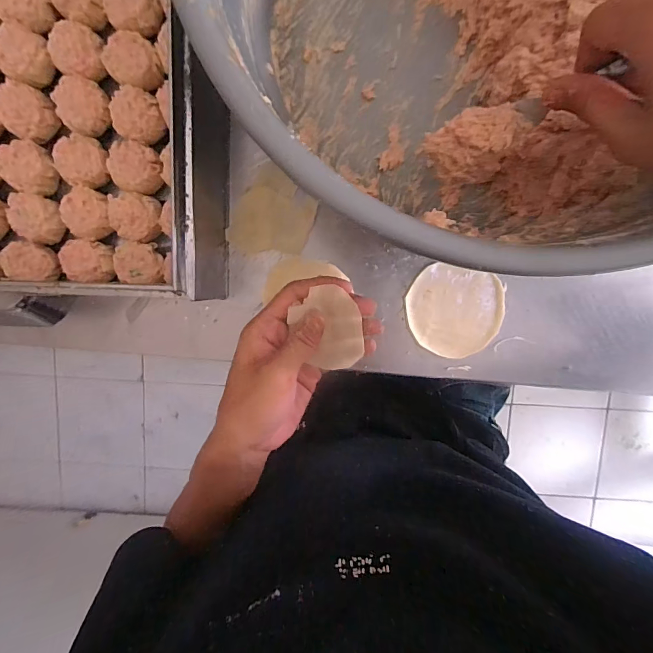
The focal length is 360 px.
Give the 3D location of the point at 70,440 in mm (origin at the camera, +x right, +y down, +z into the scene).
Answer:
(-878, 392, 1239)

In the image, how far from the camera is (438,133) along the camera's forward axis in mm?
262

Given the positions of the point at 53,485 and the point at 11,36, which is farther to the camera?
the point at 53,485

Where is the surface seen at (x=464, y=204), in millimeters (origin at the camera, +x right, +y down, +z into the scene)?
(120, -106, 314)

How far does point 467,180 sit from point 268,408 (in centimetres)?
22.5

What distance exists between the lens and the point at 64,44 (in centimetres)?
28.2

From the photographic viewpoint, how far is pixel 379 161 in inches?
12.46

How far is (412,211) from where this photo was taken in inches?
12.51

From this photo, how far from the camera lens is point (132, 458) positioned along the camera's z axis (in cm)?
123.4

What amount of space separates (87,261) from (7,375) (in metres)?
1.371

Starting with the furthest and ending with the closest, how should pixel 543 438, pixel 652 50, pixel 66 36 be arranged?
pixel 543 438, pixel 66 36, pixel 652 50

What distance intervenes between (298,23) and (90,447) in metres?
1.399

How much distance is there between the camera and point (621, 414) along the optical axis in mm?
1157

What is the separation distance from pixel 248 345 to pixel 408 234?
15.3 centimetres

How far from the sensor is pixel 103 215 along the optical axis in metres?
0.299

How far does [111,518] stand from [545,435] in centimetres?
147.9

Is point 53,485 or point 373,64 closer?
point 373,64

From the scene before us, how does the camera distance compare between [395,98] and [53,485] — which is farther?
[53,485]

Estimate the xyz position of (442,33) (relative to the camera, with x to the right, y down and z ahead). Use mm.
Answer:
(98, -248, 305)

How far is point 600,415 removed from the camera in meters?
1.167

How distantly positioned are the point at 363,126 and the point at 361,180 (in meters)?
0.049

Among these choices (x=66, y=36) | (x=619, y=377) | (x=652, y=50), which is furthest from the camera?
(x=619, y=377)

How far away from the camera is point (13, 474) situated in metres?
1.291
